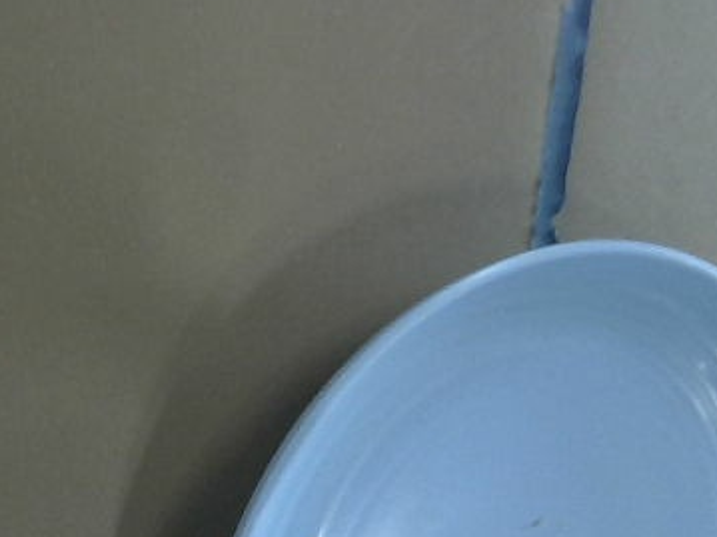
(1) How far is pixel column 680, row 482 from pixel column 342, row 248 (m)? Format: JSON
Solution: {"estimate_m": 0.126}
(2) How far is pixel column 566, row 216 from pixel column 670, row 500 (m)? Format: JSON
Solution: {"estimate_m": 0.088}
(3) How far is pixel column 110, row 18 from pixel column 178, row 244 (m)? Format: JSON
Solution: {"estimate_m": 0.051}
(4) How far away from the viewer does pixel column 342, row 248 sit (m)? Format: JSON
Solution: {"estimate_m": 0.222}
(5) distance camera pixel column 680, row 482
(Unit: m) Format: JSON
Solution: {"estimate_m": 0.274}
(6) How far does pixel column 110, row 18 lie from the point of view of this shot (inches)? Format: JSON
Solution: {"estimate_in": 7.5}
